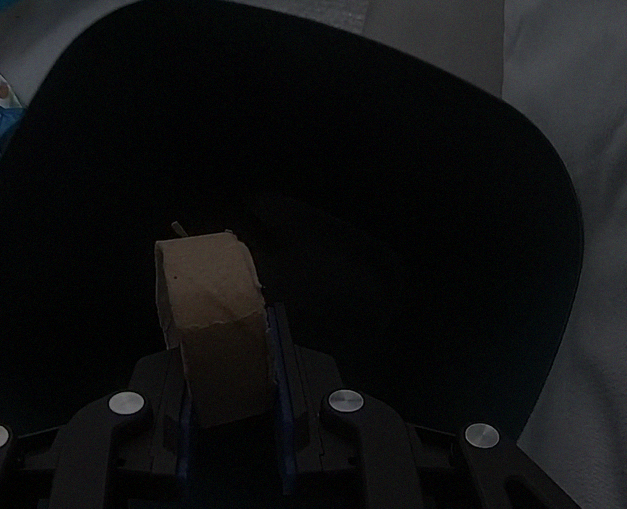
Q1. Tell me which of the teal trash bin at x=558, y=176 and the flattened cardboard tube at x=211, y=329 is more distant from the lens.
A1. The teal trash bin, I'd say.

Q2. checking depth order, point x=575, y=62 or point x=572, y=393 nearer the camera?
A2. Point x=572, y=393 is closer.

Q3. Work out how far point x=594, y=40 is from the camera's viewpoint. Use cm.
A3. Point x=594, y=40 sits about 12.1 cm away.

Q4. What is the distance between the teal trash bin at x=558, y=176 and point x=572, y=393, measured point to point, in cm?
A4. Just about 7.0 cm.

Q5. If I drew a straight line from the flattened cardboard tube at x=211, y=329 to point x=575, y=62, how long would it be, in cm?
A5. About 15.3 cm, straight-line.

